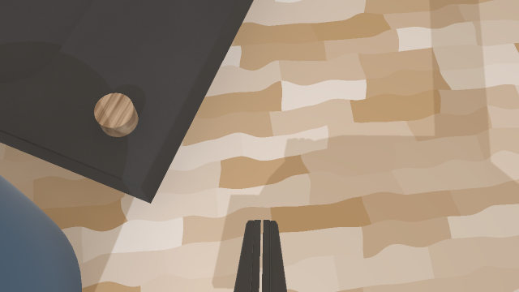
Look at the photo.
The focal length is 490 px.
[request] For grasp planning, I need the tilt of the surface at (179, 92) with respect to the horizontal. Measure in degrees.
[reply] 0°.
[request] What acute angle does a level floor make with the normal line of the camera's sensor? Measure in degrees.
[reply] 67°.
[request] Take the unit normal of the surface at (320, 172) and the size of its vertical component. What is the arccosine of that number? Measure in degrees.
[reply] 0°.
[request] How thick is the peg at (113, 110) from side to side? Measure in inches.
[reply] 0.5 in.
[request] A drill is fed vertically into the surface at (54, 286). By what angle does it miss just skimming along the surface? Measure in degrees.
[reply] 2°.
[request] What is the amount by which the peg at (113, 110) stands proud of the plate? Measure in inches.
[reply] 0.3 in.
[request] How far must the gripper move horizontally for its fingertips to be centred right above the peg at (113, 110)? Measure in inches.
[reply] 2.5 in.
